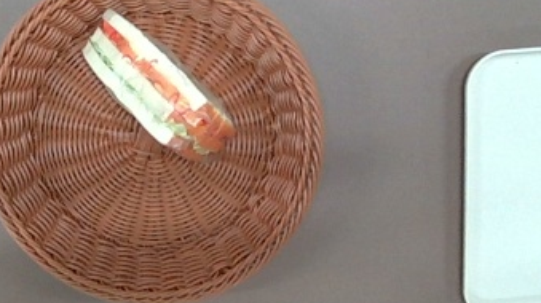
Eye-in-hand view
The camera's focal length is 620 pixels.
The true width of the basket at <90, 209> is 288 mm.
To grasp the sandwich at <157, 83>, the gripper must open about 49 mm.
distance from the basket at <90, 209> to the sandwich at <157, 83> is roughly 170 mm
